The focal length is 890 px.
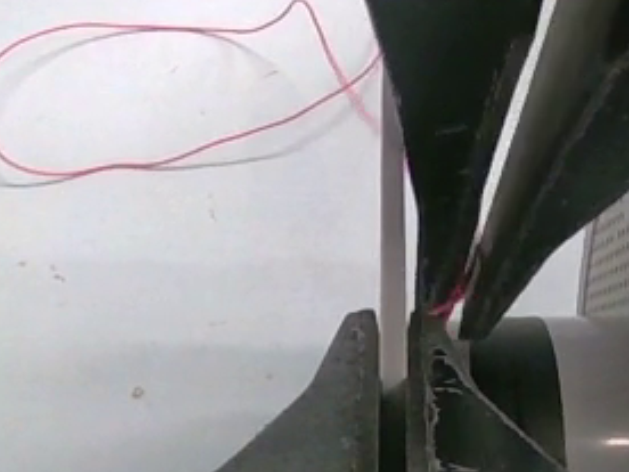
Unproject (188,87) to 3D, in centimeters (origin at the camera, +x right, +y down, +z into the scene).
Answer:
(-5.3, -6.3, 38.5)

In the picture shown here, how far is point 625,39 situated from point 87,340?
27.2cm

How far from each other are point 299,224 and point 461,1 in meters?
0.255

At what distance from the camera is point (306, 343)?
327 millimetres

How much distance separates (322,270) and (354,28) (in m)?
0.118

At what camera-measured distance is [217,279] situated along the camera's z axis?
0.342 meters

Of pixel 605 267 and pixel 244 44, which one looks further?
pixel 244 44

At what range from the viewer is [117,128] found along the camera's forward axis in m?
0.378

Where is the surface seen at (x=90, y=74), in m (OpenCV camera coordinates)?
(-0.095, -0.069, 0.392)

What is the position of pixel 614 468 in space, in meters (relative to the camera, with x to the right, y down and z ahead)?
(0.057, 0.044, 0.164)

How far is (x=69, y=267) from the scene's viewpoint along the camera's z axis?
34.9cm

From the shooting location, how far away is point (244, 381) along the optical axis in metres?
0.323

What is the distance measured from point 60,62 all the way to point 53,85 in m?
0.012

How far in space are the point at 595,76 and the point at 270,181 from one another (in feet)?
0.857

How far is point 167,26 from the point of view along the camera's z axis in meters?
0.401

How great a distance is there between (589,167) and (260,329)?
0.730 feet

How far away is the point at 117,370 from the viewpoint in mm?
329

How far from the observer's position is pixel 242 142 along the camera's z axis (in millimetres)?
370

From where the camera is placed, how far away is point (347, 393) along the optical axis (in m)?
0.108
